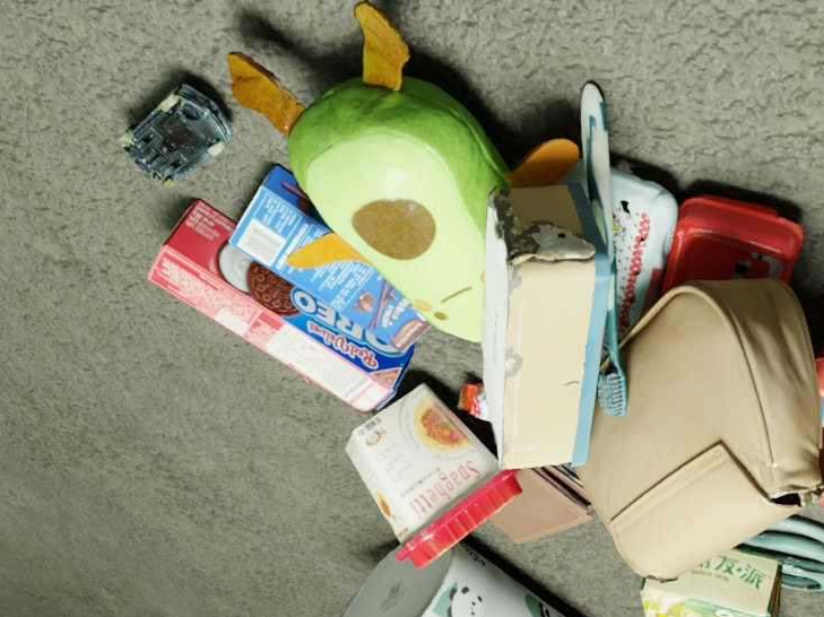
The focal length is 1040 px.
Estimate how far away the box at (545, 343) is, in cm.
61.9
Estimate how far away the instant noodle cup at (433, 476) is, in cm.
87.9
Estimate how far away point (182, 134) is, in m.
0.694
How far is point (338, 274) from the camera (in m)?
0.758
